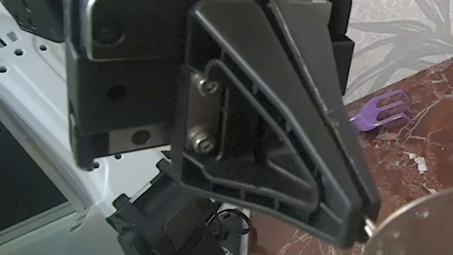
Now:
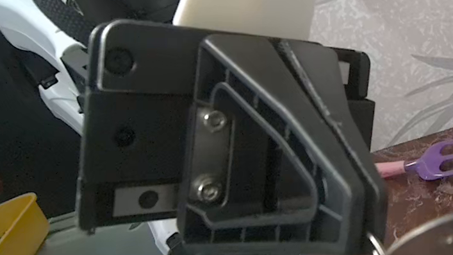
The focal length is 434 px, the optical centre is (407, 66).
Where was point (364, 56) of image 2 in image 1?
moved
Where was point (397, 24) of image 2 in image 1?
out of view
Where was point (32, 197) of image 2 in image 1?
out of view
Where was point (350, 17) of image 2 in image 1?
out of view
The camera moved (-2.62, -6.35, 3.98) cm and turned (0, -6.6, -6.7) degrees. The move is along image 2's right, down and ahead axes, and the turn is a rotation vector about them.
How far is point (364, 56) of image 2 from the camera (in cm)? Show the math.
Match in image 1: it moved, so can't triangulate
Depth by eye: about 19.7 cm
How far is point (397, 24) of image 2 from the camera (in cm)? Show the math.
Match in image 1: out of view, so can't triangulate
Depth by eye: about 72.1 cm
